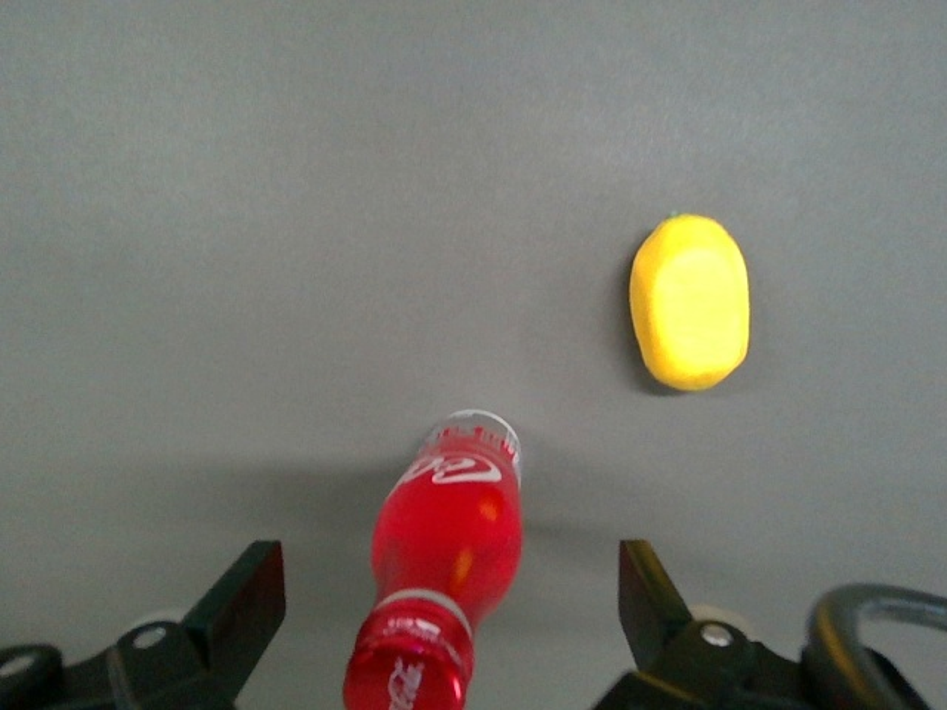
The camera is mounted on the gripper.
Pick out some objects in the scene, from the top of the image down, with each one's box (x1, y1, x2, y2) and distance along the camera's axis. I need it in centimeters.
- yellow lemon: [629, 214, 750, 390]; 25.1 cm
- red plastic bottle: [343, 410, 522, 710]; 16.6 cm

